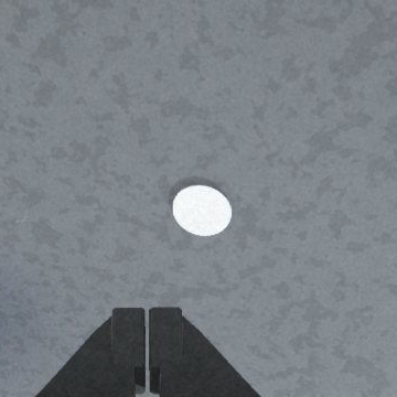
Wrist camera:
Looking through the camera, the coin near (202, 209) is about 19.8 cm away.
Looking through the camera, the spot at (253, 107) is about 17.6 cm away.
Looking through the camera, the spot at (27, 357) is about 26.9 cm away.
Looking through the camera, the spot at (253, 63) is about 16.9 cm away.
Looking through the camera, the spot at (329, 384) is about 23.6 cm away.
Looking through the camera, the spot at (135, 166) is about 19.6 cm away.
